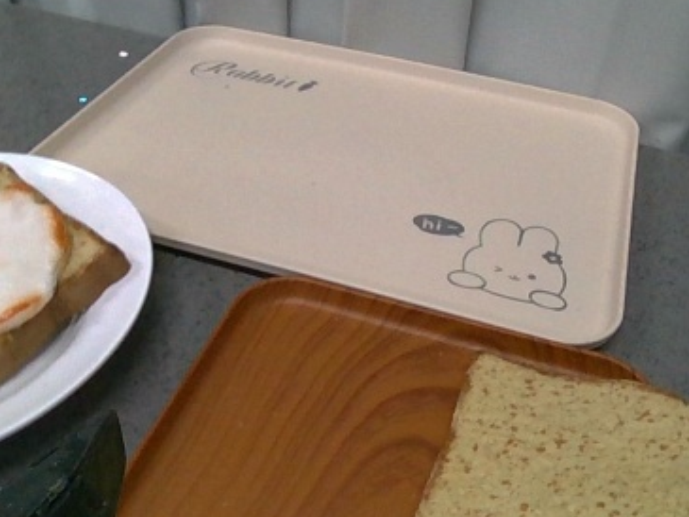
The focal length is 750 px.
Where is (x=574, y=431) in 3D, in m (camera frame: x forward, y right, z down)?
(0.327, 0.101, 0.076)

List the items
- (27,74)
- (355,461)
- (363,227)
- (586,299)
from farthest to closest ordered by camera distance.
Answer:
(27,74) > (363,227) > (586,299) > (355,461)

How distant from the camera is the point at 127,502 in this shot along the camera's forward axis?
319mm

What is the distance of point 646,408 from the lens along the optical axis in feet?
1.089

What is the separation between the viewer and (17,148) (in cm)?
52.4

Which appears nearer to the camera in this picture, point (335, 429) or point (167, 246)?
point (335, 429)

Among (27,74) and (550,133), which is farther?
(27,74)

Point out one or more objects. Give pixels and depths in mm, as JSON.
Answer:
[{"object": "orange wood-grain tray", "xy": [284, 514], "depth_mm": 320}]

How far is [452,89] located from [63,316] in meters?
0.356

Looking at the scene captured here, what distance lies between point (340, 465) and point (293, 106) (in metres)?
0.316

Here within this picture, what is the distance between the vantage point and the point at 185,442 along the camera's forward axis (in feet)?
1.130

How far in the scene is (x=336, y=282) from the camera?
16.28 inches

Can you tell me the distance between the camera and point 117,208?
0.417 meters

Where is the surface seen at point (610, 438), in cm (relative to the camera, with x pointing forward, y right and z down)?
(32.2, 11.5, 7.8)

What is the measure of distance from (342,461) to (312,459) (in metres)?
0.014

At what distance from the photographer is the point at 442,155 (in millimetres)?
531

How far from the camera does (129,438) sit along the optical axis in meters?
0.347

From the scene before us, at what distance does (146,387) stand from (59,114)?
0.920 feet
